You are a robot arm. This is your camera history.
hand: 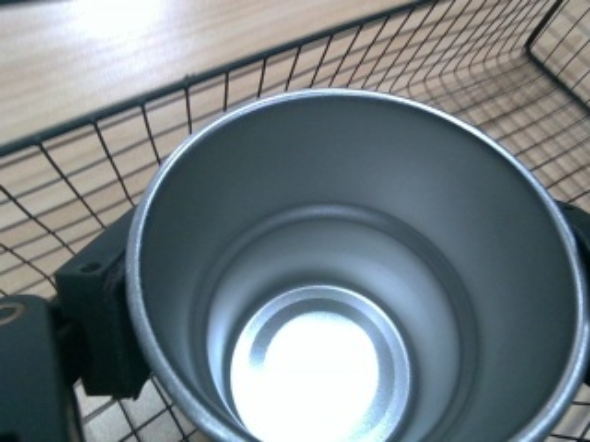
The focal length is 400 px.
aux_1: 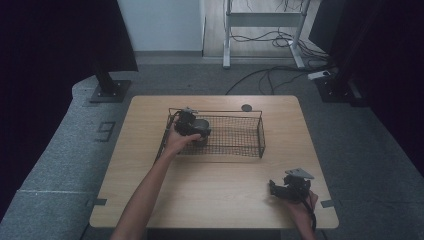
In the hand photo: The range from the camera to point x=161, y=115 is 20.9 centimetres.
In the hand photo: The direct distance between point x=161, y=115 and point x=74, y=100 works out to 4.2 centimetres.
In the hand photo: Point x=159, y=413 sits 14.6 centimetres from the camera.
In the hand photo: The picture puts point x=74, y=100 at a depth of 20.6 centimetres.
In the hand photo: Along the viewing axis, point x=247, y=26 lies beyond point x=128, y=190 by 5.6 centimetres.
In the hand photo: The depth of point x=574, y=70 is 26.0 centimetres.
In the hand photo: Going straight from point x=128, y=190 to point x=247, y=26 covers 12.7 centimetres.
